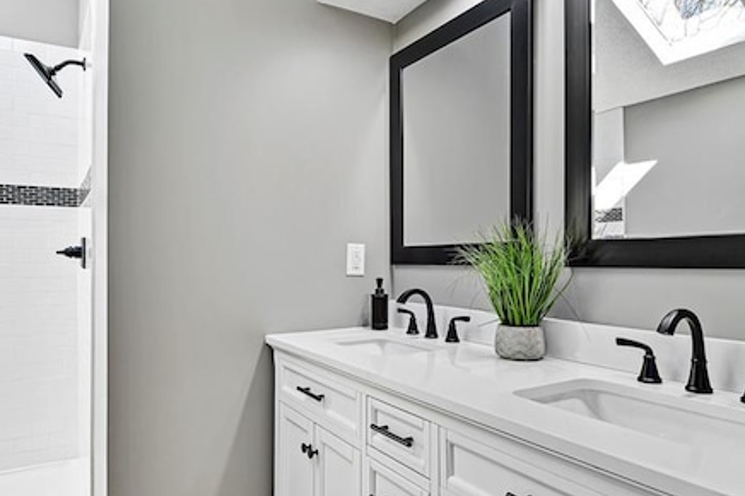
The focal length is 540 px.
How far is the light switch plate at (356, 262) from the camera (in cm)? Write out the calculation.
Opposite edges: (356, 243), (355, 276)
Actual span ≈ 13.2 cm
Apparent span = sqrt((356 - 355)^2 + (276 - 243)^2) = 33 px
Distance = focal length * actual span / apparent span = 540 * 13.2 / 33 = 216.0 cm
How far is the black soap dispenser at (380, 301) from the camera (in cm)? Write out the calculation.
Opposite edges: (380, 277), (379, 330)
Actual span ≈ 20.2 cm
Apparent span = sqrt((380 - 379)^2 + (330 - 277)^2) = 53 px
Distance = focal length * actual span / apparent span = 540 * 20.2 / 53 = 205.8 cm
